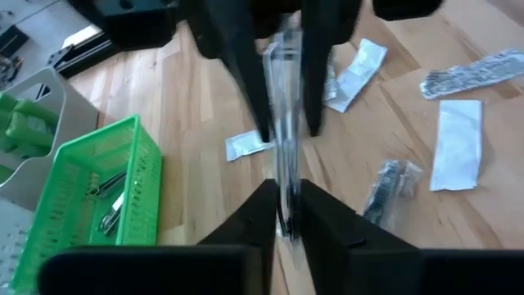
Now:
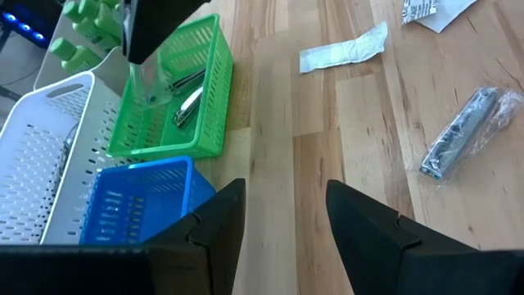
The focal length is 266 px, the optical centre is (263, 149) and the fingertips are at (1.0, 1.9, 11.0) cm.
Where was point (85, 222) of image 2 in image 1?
out of view
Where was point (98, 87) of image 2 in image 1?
[3, 208]
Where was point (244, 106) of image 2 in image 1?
[176, 201]
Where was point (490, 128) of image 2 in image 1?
[401, 199]
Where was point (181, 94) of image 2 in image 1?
[108, 196]
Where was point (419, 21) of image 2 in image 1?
[325, 104]
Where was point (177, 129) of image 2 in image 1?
[104, 238]
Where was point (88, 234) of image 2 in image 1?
out of view
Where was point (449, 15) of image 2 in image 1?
[348, 97]
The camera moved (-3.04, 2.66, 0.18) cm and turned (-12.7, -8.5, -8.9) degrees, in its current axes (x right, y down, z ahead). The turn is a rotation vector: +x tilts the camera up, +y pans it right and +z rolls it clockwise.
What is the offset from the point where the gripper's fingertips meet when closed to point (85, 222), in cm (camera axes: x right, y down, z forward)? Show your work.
Same point in image 1: out of view, so can't triangulate
Depth ≈ 23.2 cm
Right of the camera ≈ -15.7 cm
Down from the camera ≈ 6.4 cm
Offset = (right, down, depth) - fingertips = (-15.7, 6.4, 23.2) - (1.0, 1.9, 11.0) = (-16.7, 4.5, 12.2) cm
Between the fingers? no
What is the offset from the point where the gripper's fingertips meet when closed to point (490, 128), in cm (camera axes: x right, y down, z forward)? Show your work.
Same point in image 1: (401, 199)
Lens distortion: small
Corrected for the turn = (401, 199) rotated by (12.7, 8.5, 8.9) degrees = (445, 167)
Parallax in x = 445 - 490 = -45 px
Pixels from centre = 445 - 263 = 182 px
Depth = (focal length * move right - pixels from centre * move ahead) / parallax = (266 * (-3.04) - 182 * 0.18) / (-45) = (-808.64 - 32.76) / (-45) = -841.4 / (-45) = 18.7 cm
Right of the camera ≈ 16.2 cm
Down from the camera ≈ -1.5 cm
Offset = (right, down, depth) - fingertips = (16.2, -1.5, 18.7) - (1.0, 1.9, 11.0) = (15.2, -3.4, 7.7) cm
Between the fingers? no
